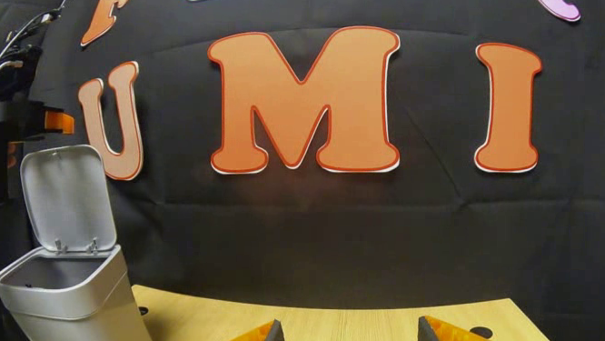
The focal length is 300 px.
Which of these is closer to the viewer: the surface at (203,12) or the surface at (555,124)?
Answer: the surface at (555,124)
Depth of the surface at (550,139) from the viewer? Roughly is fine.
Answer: 44 centimeters
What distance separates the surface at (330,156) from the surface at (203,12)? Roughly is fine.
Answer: 46 centimeters
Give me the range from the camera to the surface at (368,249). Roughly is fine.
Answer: 55 centimeters
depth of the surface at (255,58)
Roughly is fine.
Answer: 51 centimeters
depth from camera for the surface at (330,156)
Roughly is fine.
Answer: 52 centimeters
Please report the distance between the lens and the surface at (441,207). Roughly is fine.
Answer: 51 centimeters
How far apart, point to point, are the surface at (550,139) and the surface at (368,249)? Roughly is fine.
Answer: 48 centimeters
